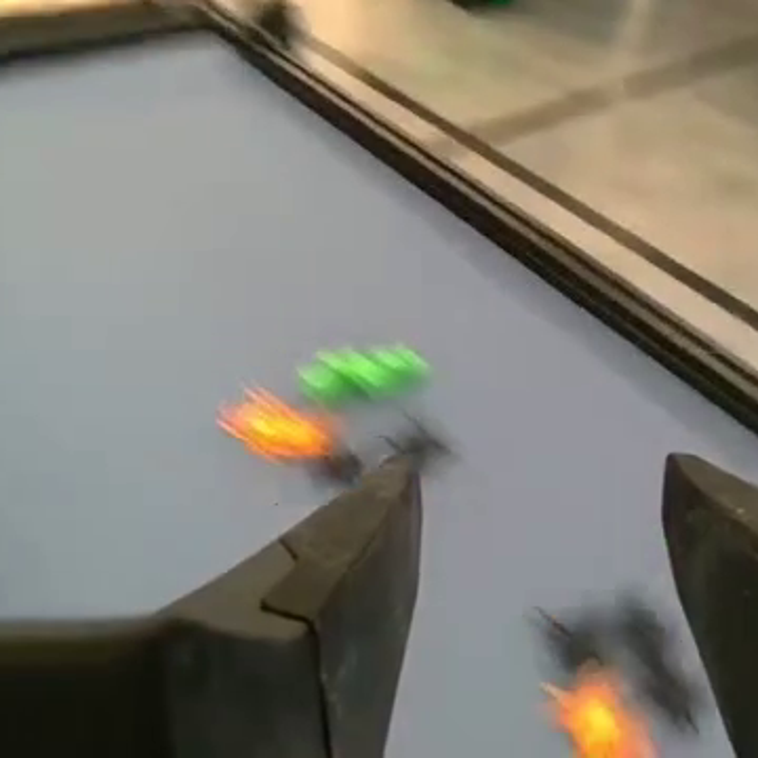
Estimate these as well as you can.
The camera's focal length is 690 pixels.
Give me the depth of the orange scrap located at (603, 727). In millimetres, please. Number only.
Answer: 232
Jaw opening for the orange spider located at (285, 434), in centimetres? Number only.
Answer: 2.6
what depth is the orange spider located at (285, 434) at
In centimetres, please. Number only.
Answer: 30.1
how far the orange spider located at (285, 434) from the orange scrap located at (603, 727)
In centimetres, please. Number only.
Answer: 17.3
